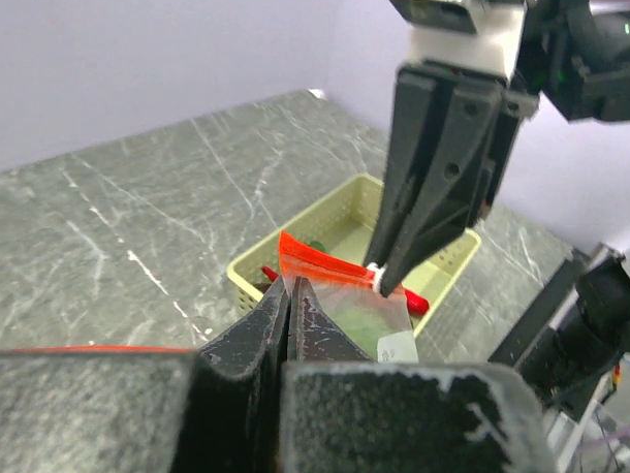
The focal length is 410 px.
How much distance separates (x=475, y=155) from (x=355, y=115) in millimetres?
831

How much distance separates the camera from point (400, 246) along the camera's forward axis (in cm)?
23.3

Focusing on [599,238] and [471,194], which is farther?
[599,238]

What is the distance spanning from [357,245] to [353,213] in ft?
0.203

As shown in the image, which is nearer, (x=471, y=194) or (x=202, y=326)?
(x=471, y=194)

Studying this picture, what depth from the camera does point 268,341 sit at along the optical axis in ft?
0.284

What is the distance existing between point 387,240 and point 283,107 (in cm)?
76.8

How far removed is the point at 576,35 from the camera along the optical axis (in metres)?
0.255

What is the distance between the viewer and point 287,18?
2.781 feet

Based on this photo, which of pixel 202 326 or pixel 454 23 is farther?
pixel 202 326

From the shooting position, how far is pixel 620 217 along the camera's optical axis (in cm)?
69.2

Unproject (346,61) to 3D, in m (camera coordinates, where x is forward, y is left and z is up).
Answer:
(0.971, -0.076, 0.422)

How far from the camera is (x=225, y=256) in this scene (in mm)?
574

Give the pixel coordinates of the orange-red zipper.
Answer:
(316, 262)

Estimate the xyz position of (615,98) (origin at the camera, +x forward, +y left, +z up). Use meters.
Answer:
(0.260, -0.194, 0.089)

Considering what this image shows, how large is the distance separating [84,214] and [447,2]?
57.7cm

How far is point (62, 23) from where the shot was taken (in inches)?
22.55

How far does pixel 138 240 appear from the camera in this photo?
0.572 metres
